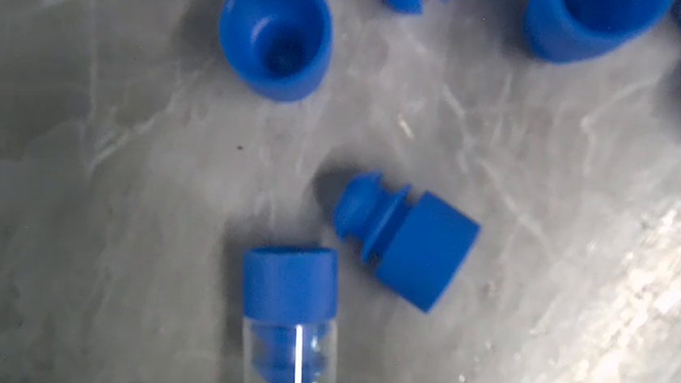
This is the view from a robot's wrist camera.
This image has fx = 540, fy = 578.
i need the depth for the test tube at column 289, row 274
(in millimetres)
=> 85
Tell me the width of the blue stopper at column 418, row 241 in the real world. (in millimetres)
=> 13
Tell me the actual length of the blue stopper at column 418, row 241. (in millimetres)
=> 20
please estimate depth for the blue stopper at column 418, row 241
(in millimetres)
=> 79
